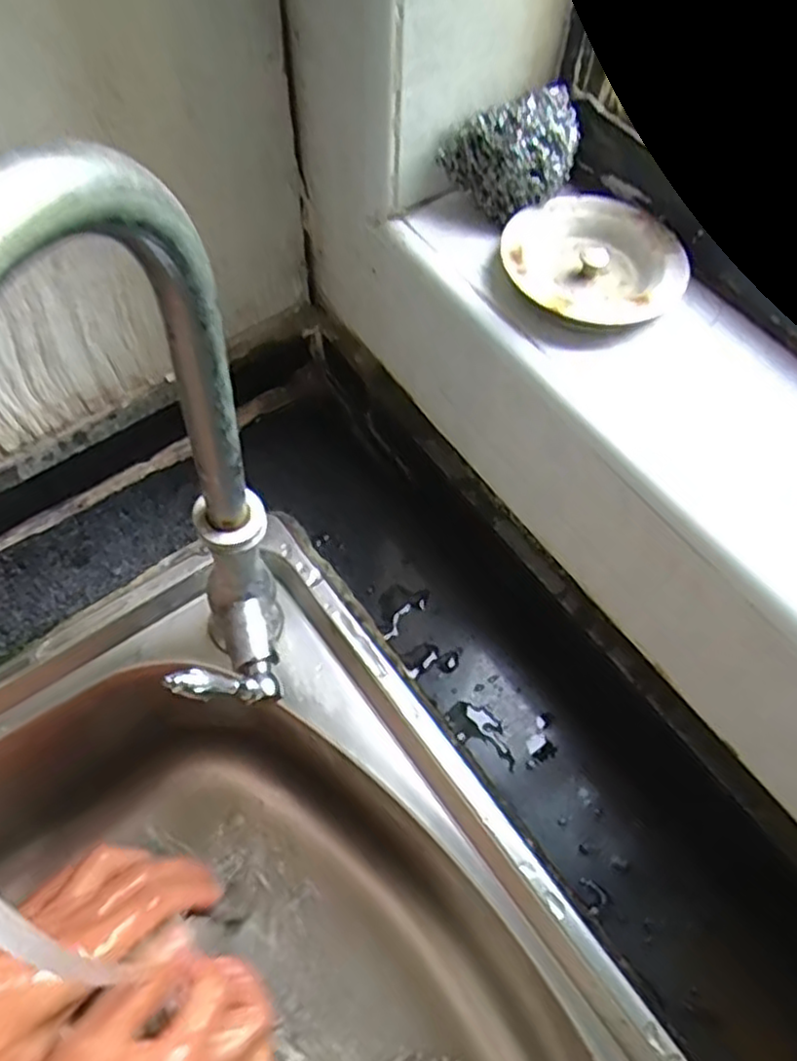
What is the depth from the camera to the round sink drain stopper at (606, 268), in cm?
33.4
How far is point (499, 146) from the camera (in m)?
0.32
